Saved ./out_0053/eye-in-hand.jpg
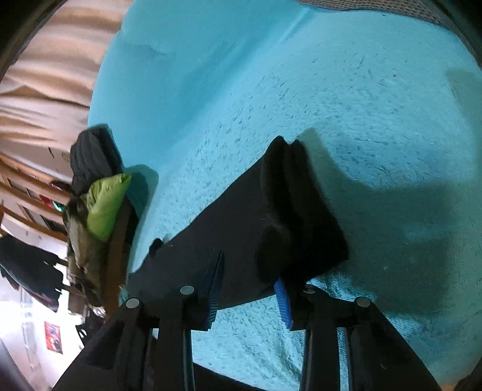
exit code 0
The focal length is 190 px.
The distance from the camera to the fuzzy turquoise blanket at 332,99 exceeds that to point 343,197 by 2.8 centimeters.
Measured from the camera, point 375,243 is 8.5 centimeters away.
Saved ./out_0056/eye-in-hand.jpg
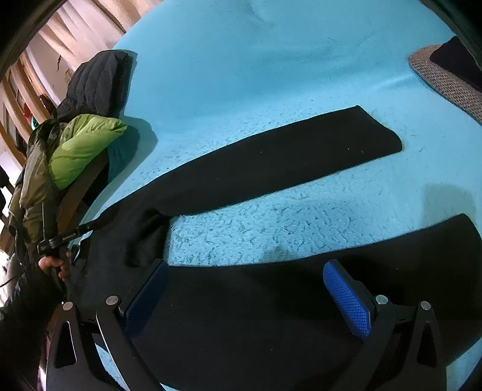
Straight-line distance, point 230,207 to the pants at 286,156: 8.5 centimeters.
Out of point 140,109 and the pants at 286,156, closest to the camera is the pants at 286,156.
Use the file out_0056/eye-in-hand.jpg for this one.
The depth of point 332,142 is 18.5 centimeters.
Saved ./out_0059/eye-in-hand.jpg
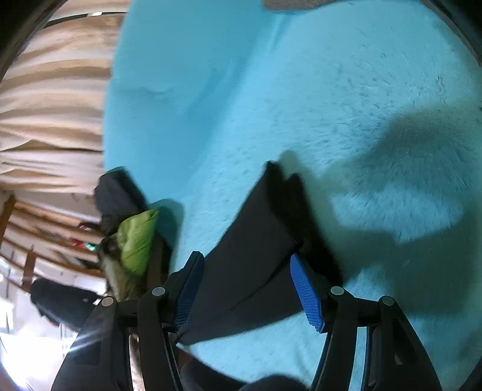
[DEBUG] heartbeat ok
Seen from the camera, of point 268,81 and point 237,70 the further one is point 237,70.
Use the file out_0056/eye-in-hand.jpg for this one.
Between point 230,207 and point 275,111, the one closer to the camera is point 230,207.
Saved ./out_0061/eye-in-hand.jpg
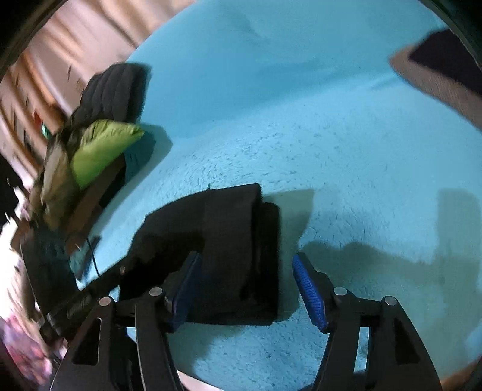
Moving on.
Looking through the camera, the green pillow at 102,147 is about 49.0 centimeters away.
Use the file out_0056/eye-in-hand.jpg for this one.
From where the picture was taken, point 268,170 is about 19.8 centimeters away.
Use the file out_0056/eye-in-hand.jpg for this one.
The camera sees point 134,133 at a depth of 55.3 centimeters.
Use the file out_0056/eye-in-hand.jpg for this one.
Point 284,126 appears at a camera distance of 23.7 centimeters.
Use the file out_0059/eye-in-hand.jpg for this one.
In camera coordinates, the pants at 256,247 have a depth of 16.9 centimeters.
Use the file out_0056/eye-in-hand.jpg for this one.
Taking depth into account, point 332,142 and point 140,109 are 60.1 centimeters apart.
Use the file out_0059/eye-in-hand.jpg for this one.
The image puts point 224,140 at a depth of 42.9 centimeters.
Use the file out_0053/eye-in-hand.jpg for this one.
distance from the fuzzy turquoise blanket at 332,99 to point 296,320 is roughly 17.4 centimeters
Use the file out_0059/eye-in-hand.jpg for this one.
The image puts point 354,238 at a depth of 9.4 centimeters.
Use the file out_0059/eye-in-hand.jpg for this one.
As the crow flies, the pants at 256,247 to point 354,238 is 9.3 centimeters.
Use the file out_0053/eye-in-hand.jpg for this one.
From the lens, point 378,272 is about 7.8 centimeters away.
